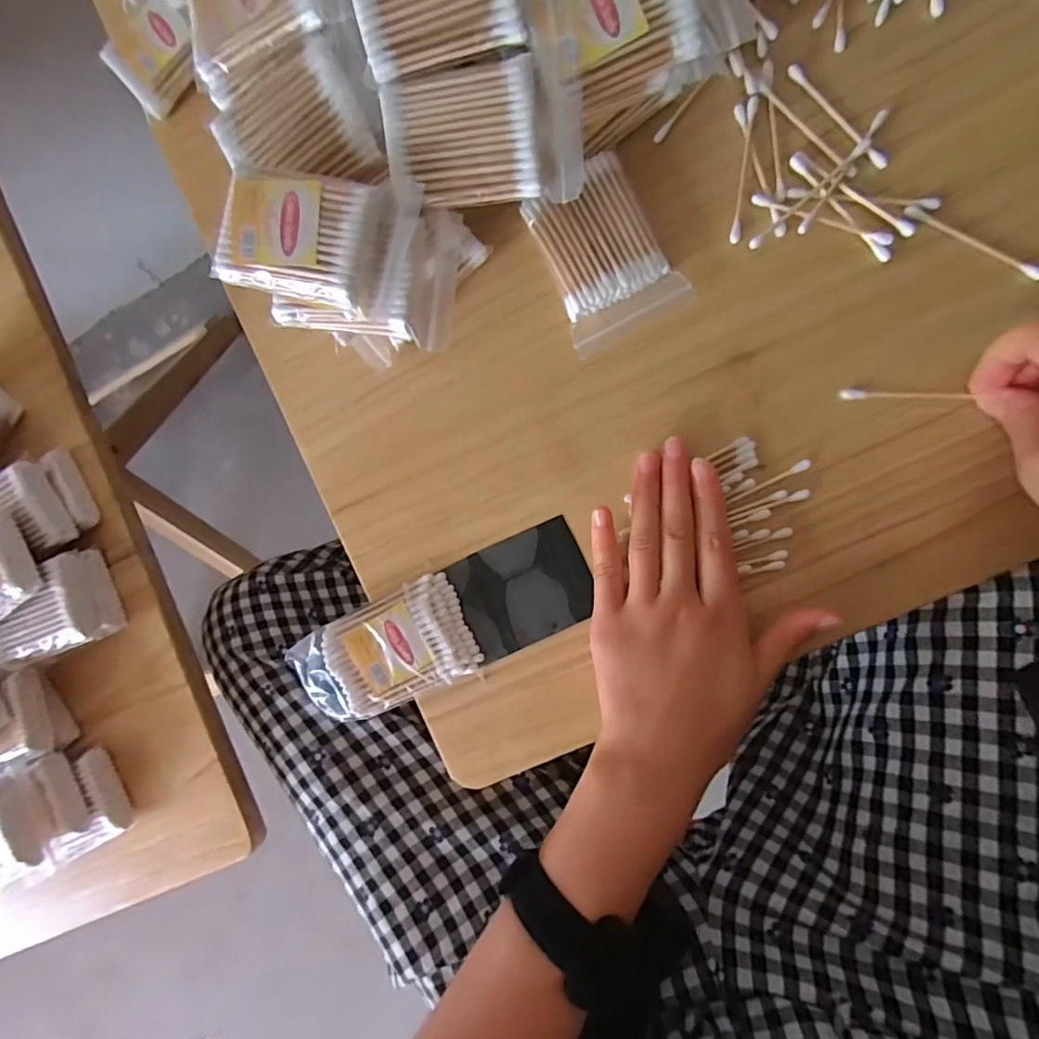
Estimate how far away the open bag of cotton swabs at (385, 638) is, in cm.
31.9
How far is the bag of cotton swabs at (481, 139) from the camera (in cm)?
25.1
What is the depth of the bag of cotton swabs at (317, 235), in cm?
25.2
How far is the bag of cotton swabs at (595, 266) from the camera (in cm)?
28.9
